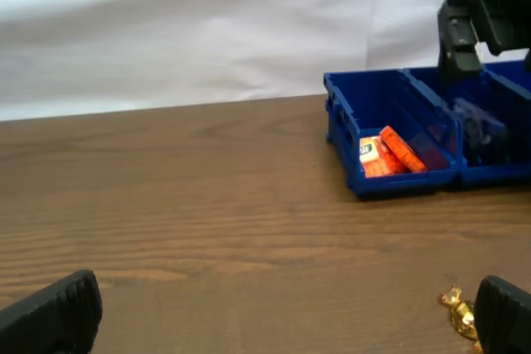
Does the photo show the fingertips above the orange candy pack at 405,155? No
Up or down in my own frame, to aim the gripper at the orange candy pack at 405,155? Down
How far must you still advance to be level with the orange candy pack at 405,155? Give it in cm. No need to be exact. 30 cm
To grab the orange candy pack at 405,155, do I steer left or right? Right
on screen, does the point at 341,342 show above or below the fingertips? Below
